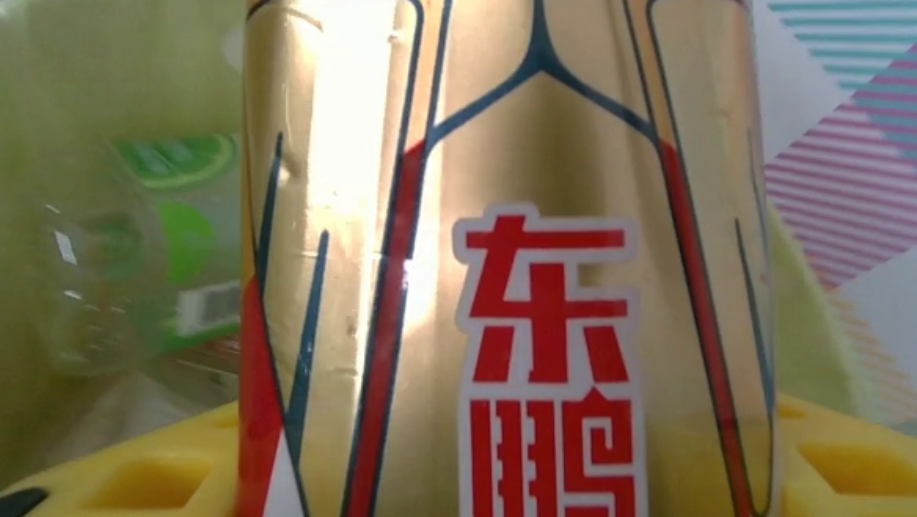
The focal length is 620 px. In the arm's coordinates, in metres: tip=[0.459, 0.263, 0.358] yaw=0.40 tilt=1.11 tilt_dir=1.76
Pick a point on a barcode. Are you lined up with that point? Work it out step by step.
Barcode: pixel (208, 308)
Spot straight below the gripper: (505, 418)
Error right in the picture ~ -0.052 m
Error up in the picture ~ 0.051 m
Picture right, in the arm's axes = (cos(yaw), sin(yaw)) = (cos(0.40), sin(0.40)) = (0.921, 0.389)
Picture up, in the arm's axes = (-sin(yaw), cos(yaw)) = (-0.389, 0.921)
Move = error right * picture right + error up * picture up = -0.052 * (0.921, 0.389) + 0.051 * (-0.389, 0.921) = (-0.068, 0.027) m
New position = tip + move = (0.459, 0.263) + (-0.068, 0.027) = (0.391, 0.290) m
Distance to move = sqrt((-0.068)**2 + 0.027**2) = 0.073 m
Lined up (within 0.02 m)? 0.073 >= 0.02, so no
